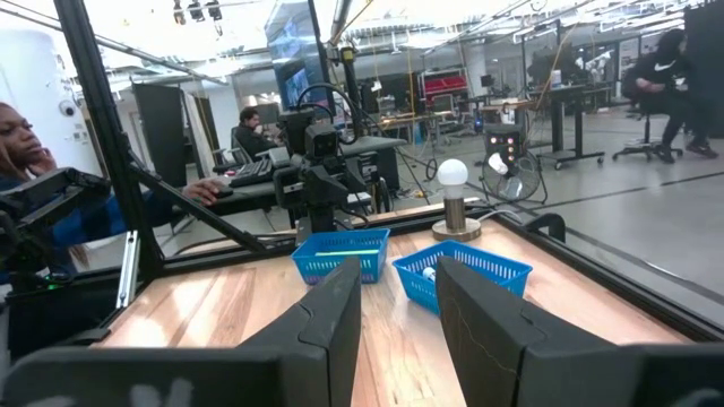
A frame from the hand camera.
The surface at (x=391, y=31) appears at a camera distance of 404 cm.
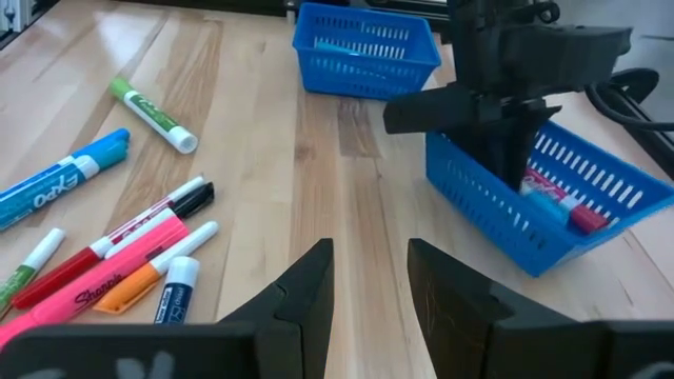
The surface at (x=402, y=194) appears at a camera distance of 30 cm.
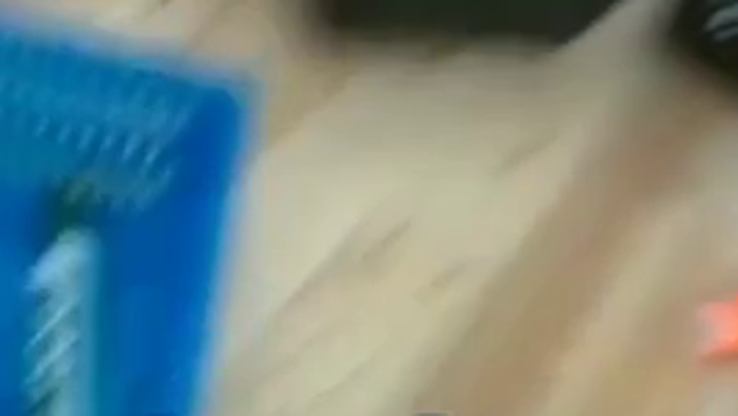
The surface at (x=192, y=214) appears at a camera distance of 26 cm.
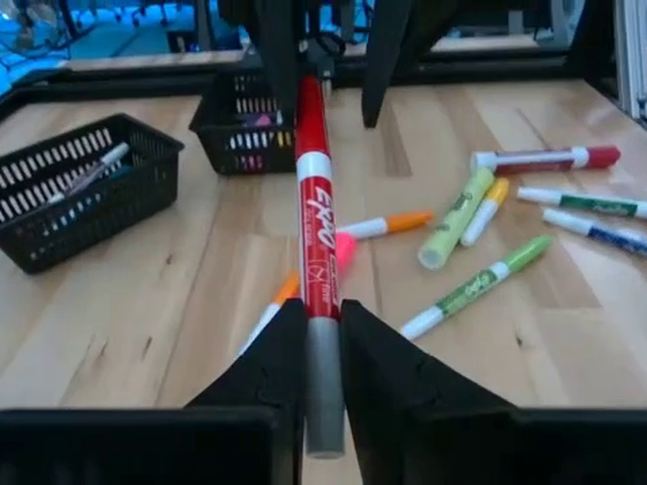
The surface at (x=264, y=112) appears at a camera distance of 49 cm.
